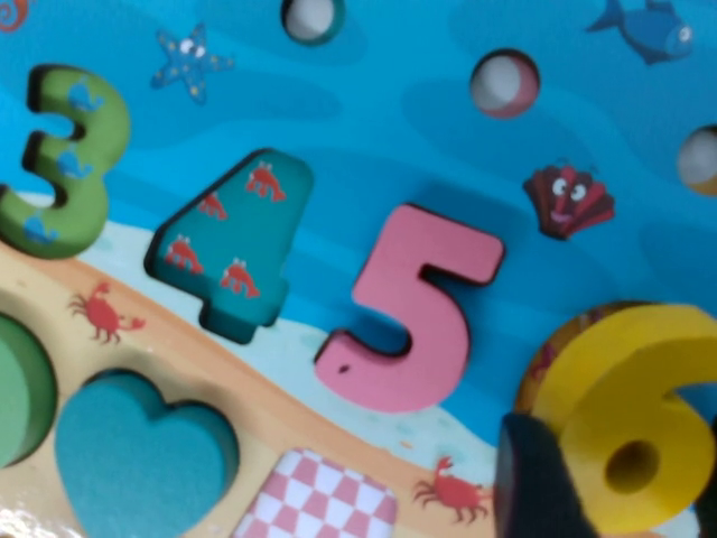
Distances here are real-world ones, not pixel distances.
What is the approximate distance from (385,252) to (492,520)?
0.059 m

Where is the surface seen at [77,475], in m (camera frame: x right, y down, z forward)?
(-0.057, 0.042, 0.143)

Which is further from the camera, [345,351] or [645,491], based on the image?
[345,351]

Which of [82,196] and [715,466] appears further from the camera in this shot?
[82,196]

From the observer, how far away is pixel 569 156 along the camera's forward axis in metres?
0.130

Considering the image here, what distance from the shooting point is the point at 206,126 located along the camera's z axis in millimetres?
141

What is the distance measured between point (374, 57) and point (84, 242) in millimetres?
73

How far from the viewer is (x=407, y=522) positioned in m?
0.141

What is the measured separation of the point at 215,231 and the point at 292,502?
6.0cm

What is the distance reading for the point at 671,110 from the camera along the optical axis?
0.126m

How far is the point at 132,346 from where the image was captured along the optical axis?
0.147 metres

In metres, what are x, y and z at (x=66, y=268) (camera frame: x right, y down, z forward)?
(-0.062, -0.002, 0.149)

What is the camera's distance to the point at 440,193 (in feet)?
0.441

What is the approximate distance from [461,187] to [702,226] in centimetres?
4.5

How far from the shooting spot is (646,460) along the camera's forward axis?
0.114m

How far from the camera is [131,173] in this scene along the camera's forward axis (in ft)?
0.476

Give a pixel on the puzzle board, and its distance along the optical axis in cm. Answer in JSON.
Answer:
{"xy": [369, 100], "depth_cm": 13.5}
